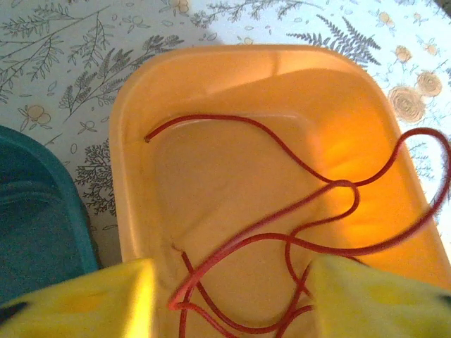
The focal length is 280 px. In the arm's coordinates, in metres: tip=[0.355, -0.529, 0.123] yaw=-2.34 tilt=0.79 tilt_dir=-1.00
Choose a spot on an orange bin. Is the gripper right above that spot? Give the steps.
Orange bin: at (192, 186)
Going straight down, the gripper lands at: (202, 265)
Gap right in the image ~ -0.008 m
Gap up in the image ~ 0.052 m
Image right, in the arm's axes = (cos(yaw), sin(yaw)) = (cos(-2.34), sin(-2.34)) = (-0.696, -0.718)
Image up, in the arm's axes = (-sin(yaw), cos(yaw)) = (0.718, -0.696)
Move = gap right * image right + gap up * image up = -0.008 * (-0.696, -0.718) + 0.052 * (0.718, -0.696) = (0.043, -0.030) m
Target = tip + move = (0.355, -0.529) + (0.043, -0.030) = (0.398, -0.559) m
Distance to move = sqrt(0.043**2 + (-0.030)**2) = 0.052 m
Lined up (within 0.02 m)? 0.052 >= 0.02, so no
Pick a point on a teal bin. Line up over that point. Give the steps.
Teal bin: at (46, 248)
Going straight down, the gripper lands at: (202, 265)
Gap right in the image ~ -0.095 m
Gap up in the image ~ 0.011 m
Image right, in the arm's axes = (cos(yaw), sin(yaw)) = (cos(-2.34), sin(-2.34)) = (-0.696, -0.718)
Image up, in the arm's axes = (-sin(yaw), cos(yaw)) = (0.718, -0.696)
Move = gap right * image right + gap up * image up = -0.095 * (-0.696, -0.718) + 0.011 * (0.718, -0.696) = (0.074, 0.061) m
Target = tip + move = (0.355, -0.529) + (0.074, 0.061) = (0.429, -0.468) m
Distance to move = sqrt(0.074**2 + 0.061**2) = 0.096 m
Lined up to begin with (within 0.02 m)? 0.096 >= 0.02, so no
